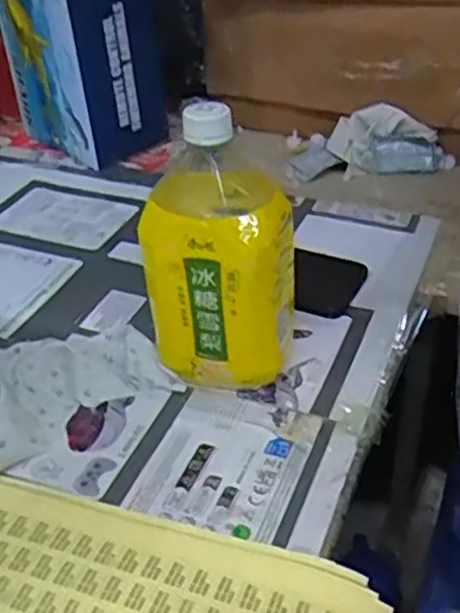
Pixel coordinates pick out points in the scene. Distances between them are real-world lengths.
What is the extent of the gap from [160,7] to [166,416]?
0.608 m

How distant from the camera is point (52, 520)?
0.462 m

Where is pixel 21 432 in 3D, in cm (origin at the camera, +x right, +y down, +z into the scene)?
(-13.9, 8.4, 50.0)

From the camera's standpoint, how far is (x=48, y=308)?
0.651 meters

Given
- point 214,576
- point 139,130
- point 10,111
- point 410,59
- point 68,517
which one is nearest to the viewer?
point 214,576

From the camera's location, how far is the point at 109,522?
1.503 ft

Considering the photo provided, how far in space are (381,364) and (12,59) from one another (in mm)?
588

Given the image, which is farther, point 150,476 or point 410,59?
point 410,59

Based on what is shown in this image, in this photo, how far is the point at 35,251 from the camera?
72.1cm

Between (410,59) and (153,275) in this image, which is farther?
(410,59)

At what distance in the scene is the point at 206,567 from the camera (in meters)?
0.428

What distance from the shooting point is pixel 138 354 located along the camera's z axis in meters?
0.562

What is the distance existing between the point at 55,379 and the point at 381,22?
47.8 centimetres

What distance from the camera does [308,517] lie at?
0.456 meters

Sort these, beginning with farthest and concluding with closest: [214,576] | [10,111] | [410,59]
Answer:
[10,111] > [410,59] > [214,576]

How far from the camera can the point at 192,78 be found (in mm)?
968

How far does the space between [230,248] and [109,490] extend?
0.574 ft

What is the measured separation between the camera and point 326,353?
572 millimetres

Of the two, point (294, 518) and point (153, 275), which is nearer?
point (294, 518)

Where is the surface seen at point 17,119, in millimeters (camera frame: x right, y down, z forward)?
(-274, -242, 967)

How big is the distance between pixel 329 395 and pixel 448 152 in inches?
16.10

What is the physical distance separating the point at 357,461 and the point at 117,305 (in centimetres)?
25.8

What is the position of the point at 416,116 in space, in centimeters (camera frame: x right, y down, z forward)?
(20.6, -21.1, 81.2)
